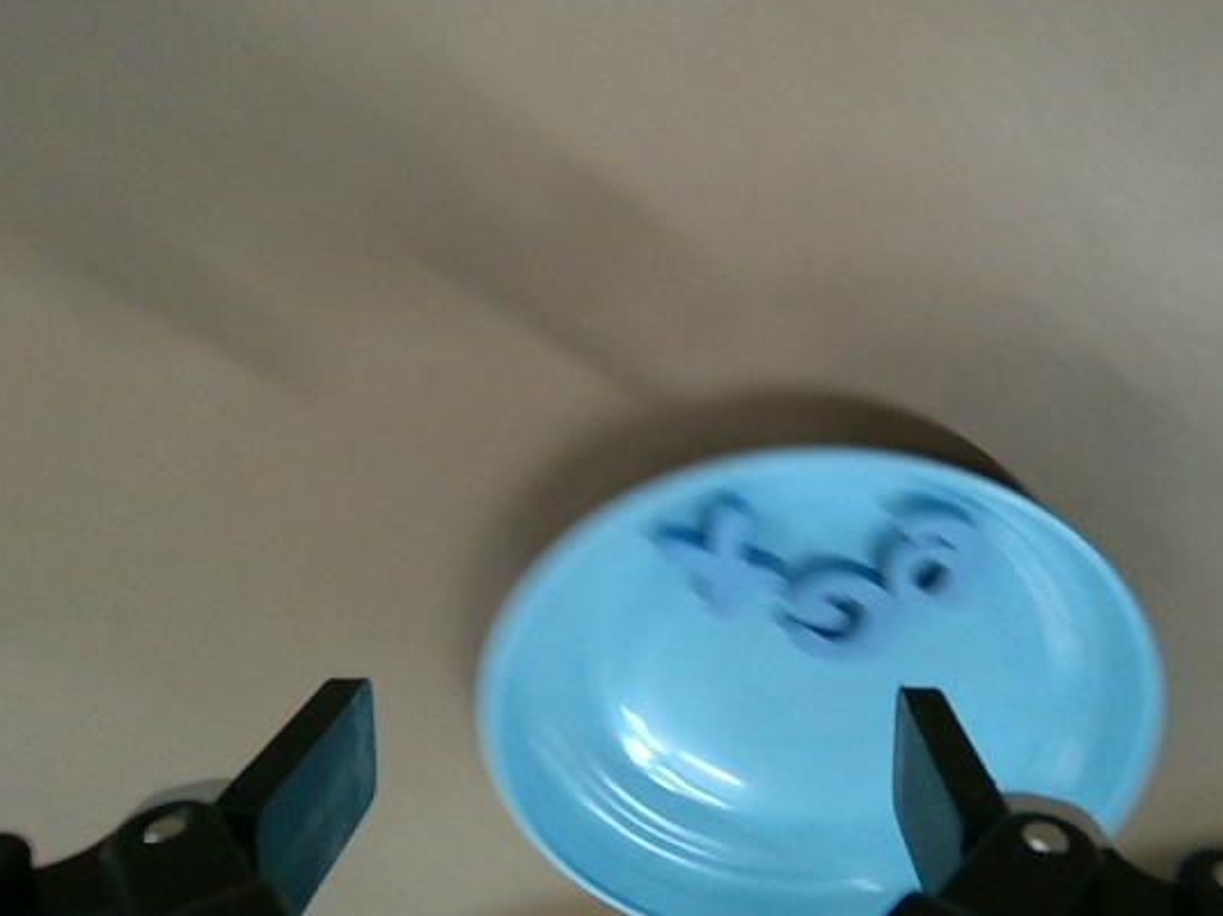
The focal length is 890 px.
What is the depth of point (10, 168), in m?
0.224
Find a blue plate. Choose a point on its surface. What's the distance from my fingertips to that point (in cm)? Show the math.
Where the fingertips would meet: pixel (636, 730), depth ≈ 16.4 cm
Blue plate: pixel (708, 754), depth ≈ 29.4 cm
Ahead = object depth - fingertip depth = 29.4 - 16.4 = 13.0 cm
Right of the fingertips ≈ 1.6 cm
Down from the fingertips ≈ 5.8 cm
Total distance = sqrt(ahead^2 + right^2 + down^2) = sqrt(13.0^2 + 1.6^2 + 5.8^2) = 14.3 cm
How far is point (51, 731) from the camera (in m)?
0.306
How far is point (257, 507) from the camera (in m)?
0.265
